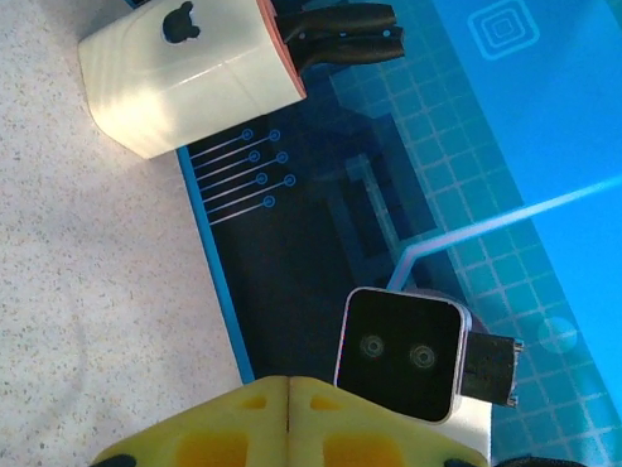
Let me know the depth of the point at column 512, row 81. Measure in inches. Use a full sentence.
In camera coordinates, the point at column 512, row 81 has a depth of 26.1 inches.
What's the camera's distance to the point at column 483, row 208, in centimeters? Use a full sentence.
Measured from the camera, the point at column 483, row 208 is 64.9 centimeters away.
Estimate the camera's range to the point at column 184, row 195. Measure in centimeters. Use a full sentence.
The distance from the camera to the point at column 184, row 195 is 64.7 centimeters.
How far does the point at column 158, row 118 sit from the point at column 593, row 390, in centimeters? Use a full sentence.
The point at column 158, row 118 lies at a distance from the point at column 593, row 390 of about 58.4 centimeters.
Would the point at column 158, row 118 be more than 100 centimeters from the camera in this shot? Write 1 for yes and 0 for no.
0
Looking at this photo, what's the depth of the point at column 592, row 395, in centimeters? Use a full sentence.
The point at column 592, row 395 appears at a camera distance of 59.7 centimeters.
